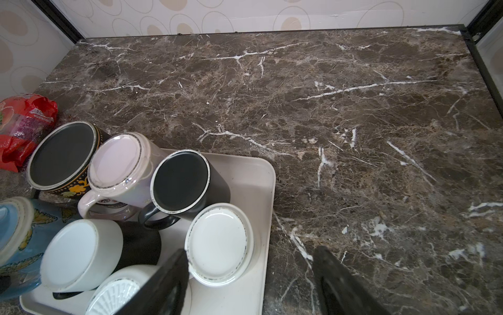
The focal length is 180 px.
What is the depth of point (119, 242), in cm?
21.8
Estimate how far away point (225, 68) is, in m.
0.447
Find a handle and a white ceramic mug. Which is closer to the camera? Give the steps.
Handle: pixel (159, 224), depth ≈ 25.1 cm
White ceramic mug: pixel (126, 159), depth ≈ 21.9 cm
Depths: 21.9 < 25.1
Closer: white ceramic mug
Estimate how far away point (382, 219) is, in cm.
25.8
